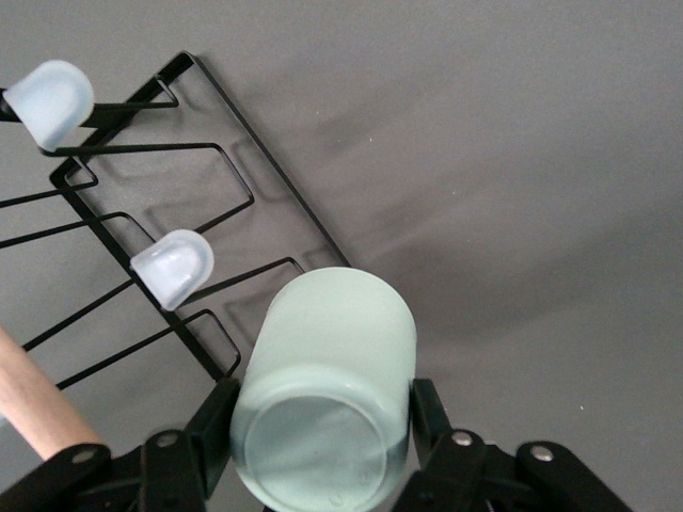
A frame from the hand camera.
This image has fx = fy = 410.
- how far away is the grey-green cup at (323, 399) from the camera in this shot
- 11.8 centimeters
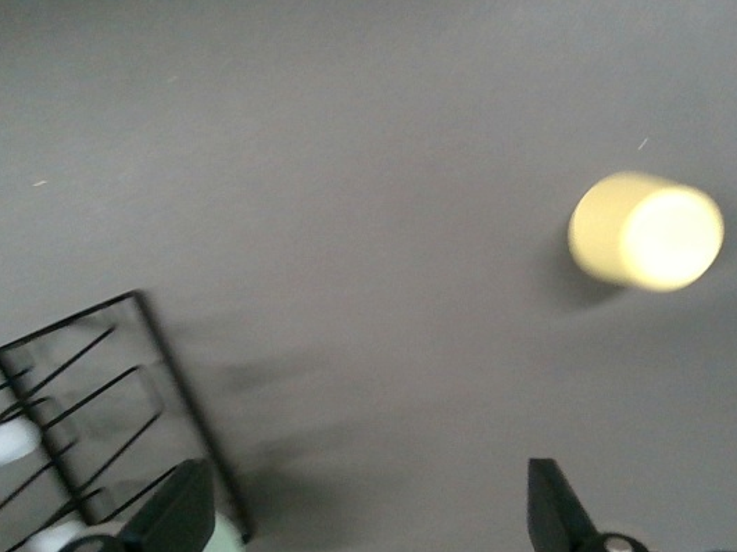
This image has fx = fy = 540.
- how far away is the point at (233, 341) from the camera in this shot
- 42.5 centimeters
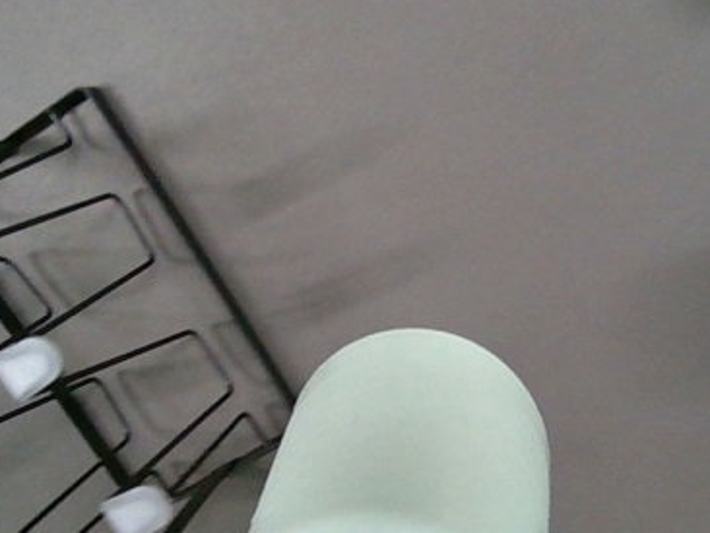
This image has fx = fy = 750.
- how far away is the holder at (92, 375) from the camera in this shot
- 47.3 centimeters
